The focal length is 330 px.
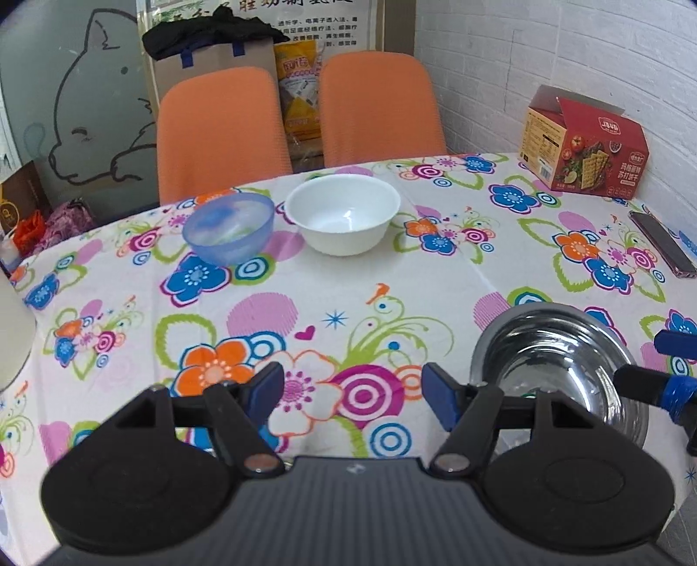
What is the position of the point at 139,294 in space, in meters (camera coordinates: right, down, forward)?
(-0.233, 0.005, 0.286)

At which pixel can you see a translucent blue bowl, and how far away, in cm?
(229,227), 34.4 cm

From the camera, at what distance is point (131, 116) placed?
3.121 feet

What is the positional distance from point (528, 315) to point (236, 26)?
44.93 inches

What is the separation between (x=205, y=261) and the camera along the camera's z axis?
291mm

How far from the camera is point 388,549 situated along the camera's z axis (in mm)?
37

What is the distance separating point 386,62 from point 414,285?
2.630 feet

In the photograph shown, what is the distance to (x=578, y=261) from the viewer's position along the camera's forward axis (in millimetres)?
319

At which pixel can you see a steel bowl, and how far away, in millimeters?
[558, 375], 213 millimeters

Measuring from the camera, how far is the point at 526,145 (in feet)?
1.58

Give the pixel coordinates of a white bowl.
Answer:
(342, 213)

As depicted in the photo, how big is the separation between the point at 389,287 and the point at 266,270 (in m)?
0.12

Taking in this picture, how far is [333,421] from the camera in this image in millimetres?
205

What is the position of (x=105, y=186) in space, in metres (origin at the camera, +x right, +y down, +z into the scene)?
(-1.166, -0.474, 1.093)

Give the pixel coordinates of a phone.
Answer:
[662,244]

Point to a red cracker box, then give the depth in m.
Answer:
(584, 144), 0.375 m

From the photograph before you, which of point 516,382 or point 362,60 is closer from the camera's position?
point 516,382

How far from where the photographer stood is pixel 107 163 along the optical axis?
1030 millimetres

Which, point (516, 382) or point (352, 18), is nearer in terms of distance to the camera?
point (516, 382)

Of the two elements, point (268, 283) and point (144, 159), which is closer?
point (268, 283)

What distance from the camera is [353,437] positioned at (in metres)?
0.20

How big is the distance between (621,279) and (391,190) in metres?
0.30
